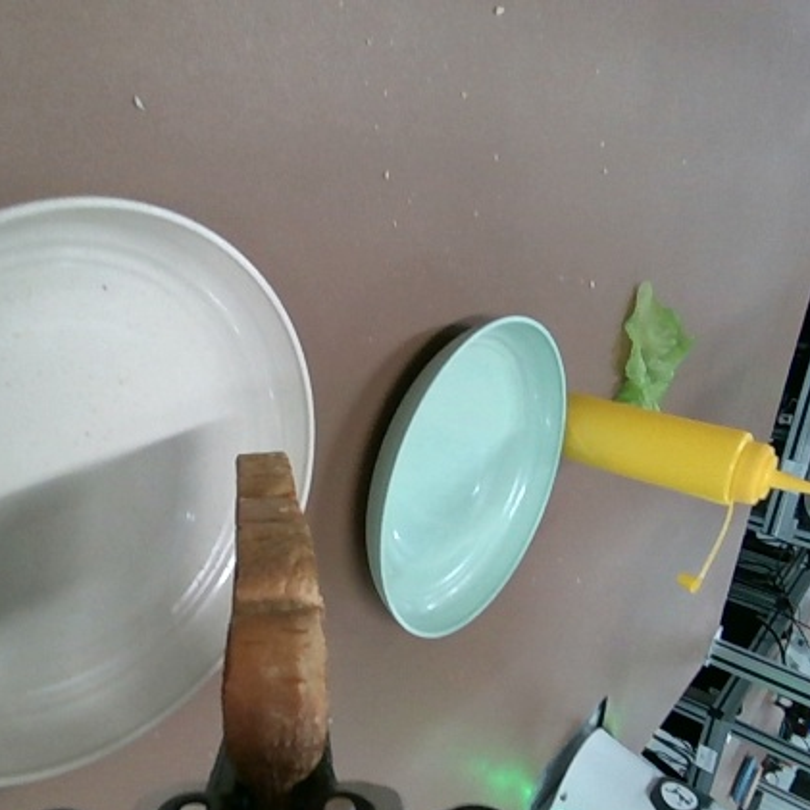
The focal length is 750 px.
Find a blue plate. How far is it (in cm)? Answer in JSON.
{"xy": [466, 466], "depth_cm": 47.9}
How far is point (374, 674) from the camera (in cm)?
47.6
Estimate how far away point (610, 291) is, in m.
0.582
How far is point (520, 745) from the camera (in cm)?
73.2
